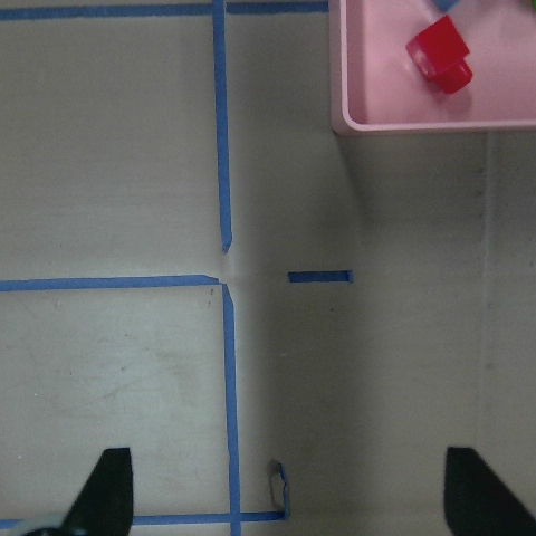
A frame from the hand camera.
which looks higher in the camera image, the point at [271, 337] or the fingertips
the point at [271, 337]

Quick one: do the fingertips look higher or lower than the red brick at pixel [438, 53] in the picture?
lower

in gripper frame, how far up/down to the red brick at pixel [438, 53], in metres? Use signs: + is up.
0.206

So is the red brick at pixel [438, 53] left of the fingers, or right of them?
right

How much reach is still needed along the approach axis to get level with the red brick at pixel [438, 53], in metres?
0.284

